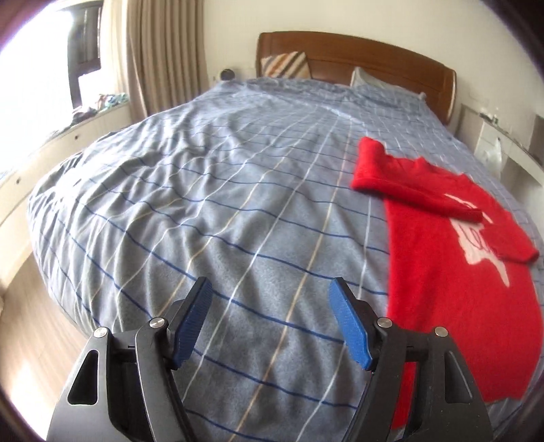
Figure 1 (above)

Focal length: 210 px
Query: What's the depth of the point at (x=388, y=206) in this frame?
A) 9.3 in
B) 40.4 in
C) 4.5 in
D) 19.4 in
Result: A
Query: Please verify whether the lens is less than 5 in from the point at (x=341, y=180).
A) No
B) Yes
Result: A
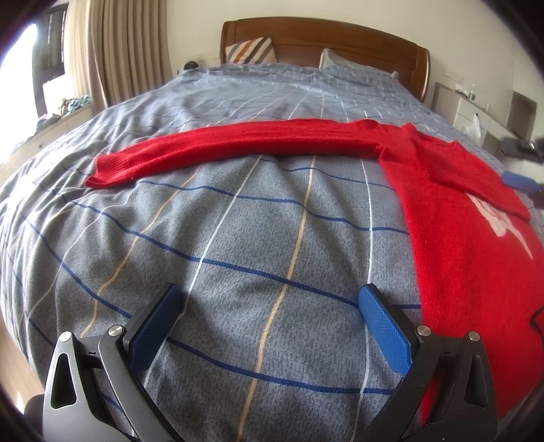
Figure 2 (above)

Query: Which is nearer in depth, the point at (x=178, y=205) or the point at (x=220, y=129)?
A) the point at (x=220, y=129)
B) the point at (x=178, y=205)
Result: B
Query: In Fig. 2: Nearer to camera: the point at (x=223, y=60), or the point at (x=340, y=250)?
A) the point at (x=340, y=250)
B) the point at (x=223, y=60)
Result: A
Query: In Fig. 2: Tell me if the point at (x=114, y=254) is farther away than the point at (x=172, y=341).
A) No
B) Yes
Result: B
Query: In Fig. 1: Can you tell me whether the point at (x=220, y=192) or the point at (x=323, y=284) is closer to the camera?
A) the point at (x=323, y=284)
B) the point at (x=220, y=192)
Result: A
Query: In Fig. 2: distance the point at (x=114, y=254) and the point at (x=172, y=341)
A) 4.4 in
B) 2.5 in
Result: B
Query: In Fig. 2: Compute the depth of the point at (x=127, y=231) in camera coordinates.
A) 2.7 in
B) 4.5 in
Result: B
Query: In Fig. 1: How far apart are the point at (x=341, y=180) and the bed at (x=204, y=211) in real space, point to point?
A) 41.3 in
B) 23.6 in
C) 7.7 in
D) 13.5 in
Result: C
